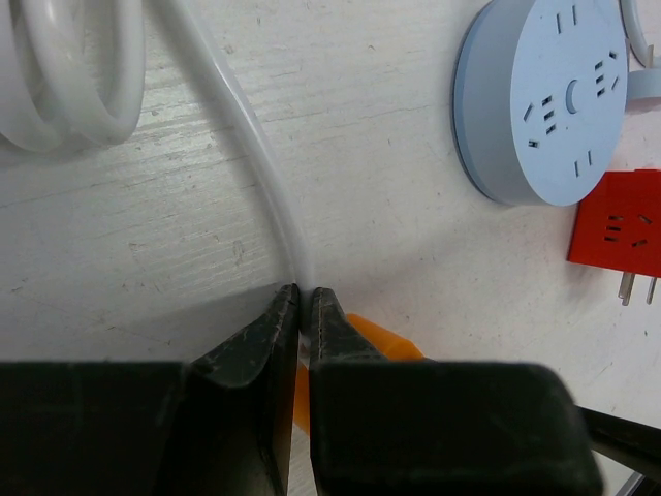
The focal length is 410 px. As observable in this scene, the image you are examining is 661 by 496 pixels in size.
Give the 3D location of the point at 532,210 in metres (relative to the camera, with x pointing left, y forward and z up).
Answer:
(-0.119, 0.229, 0.024)

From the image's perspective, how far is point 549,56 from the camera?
16.7 cm

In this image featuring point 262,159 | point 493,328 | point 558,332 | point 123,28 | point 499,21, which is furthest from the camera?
point 558,332

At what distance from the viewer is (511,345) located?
0.240 metres

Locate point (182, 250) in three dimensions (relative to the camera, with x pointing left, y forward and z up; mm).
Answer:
(44, 128, 0)

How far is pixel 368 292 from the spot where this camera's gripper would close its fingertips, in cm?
3.4

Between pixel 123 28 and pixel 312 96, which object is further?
pixel 312 96

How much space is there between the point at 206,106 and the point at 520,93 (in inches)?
4.80

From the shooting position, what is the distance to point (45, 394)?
0.033m

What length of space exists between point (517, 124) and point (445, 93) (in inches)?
1.35

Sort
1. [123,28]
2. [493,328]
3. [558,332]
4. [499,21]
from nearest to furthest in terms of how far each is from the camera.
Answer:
[123,28] → [499,21] → [493,328] → [558,332]

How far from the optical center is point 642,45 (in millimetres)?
260

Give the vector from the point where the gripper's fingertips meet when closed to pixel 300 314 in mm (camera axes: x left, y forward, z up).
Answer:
(3, 1, -7)

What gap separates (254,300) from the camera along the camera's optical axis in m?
0.144

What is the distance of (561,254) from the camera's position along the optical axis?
0.255 meters

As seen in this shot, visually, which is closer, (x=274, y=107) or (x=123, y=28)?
(x=123, y=28)

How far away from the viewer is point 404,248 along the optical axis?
0.588 feet

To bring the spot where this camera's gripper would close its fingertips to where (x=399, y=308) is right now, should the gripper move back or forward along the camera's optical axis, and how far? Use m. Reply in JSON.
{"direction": "forward", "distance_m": 0.034}

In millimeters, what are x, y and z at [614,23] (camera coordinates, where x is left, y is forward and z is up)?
(-137, 189, 108)

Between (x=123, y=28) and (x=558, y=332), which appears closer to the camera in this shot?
(x=123, y=28)

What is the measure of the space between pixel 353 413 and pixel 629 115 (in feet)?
1.098

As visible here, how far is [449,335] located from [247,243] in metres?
0.122

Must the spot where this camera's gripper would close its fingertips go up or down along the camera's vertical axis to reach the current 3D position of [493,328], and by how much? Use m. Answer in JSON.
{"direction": "down", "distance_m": 0.026}

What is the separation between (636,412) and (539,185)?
0.331 meters

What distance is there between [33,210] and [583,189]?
226 mm

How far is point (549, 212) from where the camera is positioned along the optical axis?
23.9 centimetres

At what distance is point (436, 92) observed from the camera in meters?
0.175
